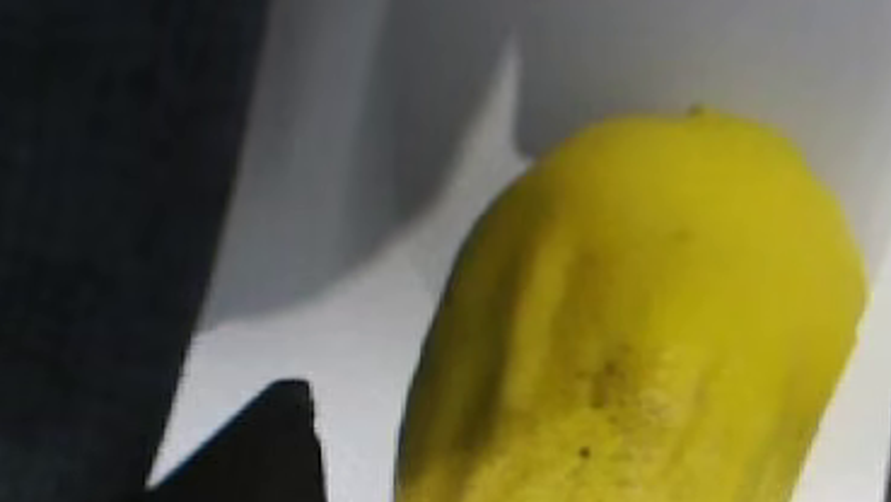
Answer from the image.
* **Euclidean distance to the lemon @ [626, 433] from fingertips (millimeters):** 7
